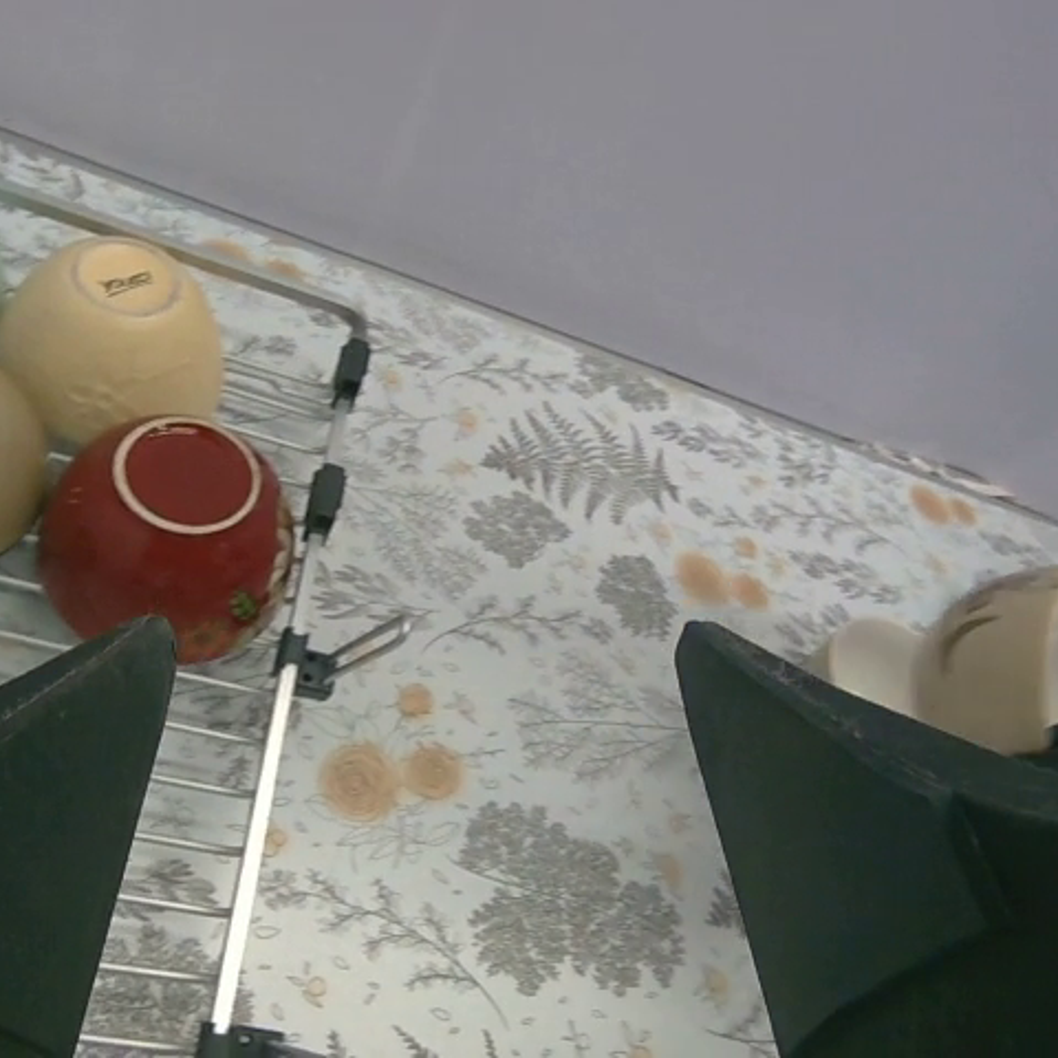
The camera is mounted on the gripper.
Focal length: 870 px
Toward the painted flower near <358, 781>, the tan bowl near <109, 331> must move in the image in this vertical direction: down.
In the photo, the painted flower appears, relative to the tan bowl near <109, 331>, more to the right.
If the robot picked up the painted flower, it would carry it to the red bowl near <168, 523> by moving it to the left in the frame.
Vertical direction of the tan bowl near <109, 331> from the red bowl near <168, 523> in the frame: up
